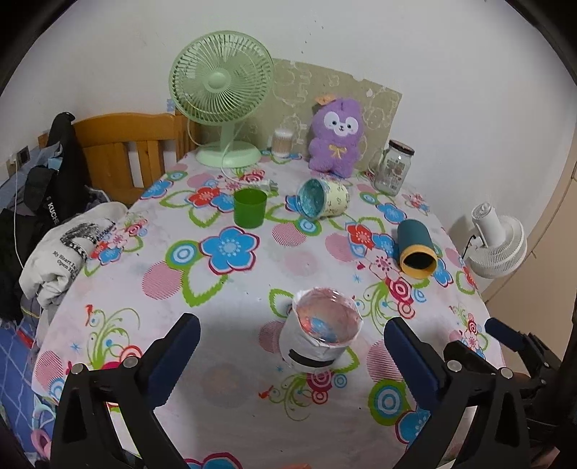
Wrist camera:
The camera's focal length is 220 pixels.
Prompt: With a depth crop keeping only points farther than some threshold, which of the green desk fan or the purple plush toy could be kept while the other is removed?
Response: the purple plush toy

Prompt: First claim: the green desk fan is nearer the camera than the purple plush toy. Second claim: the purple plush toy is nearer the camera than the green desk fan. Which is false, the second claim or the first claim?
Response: the second claim

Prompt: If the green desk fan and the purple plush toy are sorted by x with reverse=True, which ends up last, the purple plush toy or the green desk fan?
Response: the green desk fan

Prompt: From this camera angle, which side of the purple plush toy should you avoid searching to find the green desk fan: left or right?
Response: right

